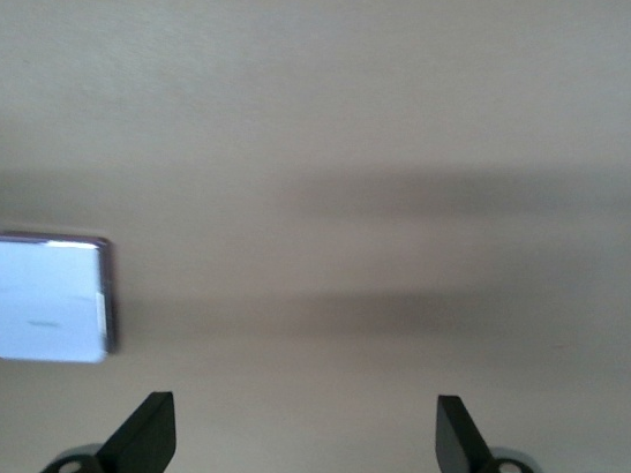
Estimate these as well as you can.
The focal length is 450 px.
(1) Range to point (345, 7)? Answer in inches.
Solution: Close to 10.4in.
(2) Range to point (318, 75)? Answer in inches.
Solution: Close to 10.8in.
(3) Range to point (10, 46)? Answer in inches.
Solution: Close to 11.0in.
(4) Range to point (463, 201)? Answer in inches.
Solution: Close to 11.3in.
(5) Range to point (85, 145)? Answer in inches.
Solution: Close to 11.5in.
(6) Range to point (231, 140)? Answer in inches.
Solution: Close to 11.3in.
